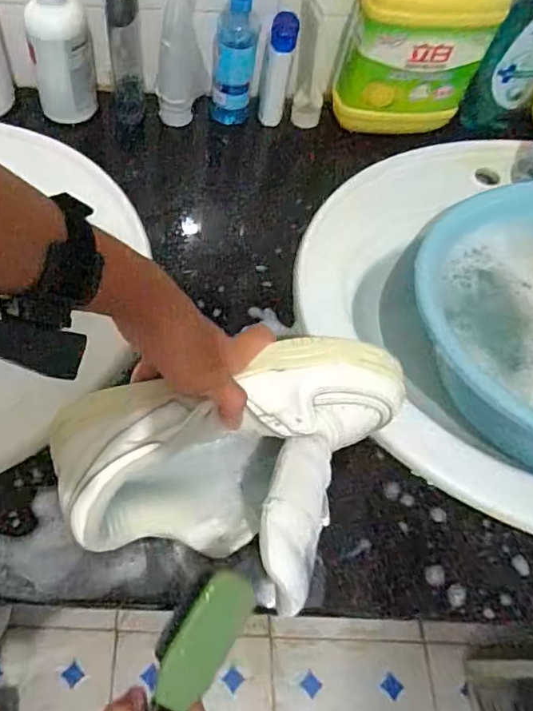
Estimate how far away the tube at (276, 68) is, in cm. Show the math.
Edges: (289, 10), (266, 127)
Physical size across the view ≈ 13.6 cm
Apparent size = √((289 − 266)² + (127 − 10)²) = 119 px
Focal length ≈ 560 px
Depth = focal length × physical size / apparent size = 560 × 13.6 / 119 = 64.0 cm
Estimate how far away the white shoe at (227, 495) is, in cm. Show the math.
Edges: (58, 417), (395, 417)
Physical size across the view ≈ 24.8 cm
Apparent size = 395 − 58 = 337 px
Depth = focal length × physical size / apparent size = 560 × 24.8 / 337 = 41.2 cm
